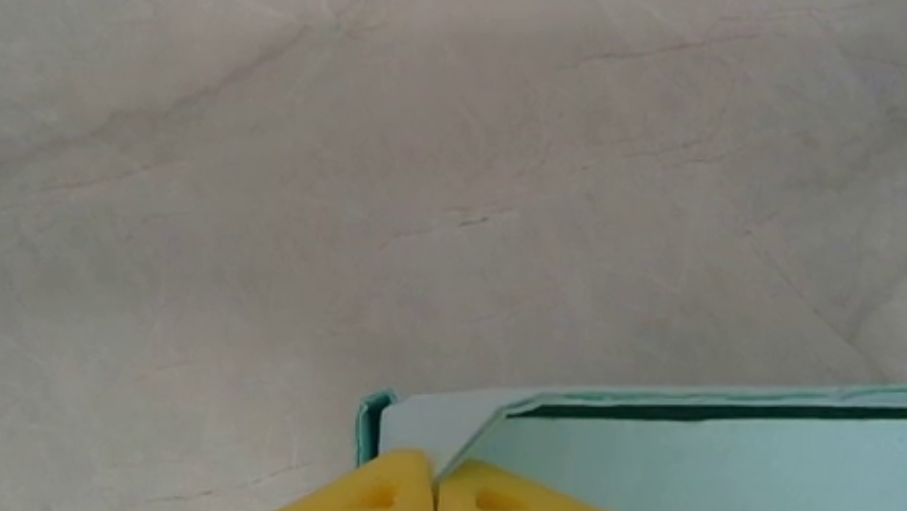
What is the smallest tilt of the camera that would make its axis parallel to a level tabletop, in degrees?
around 80 deg

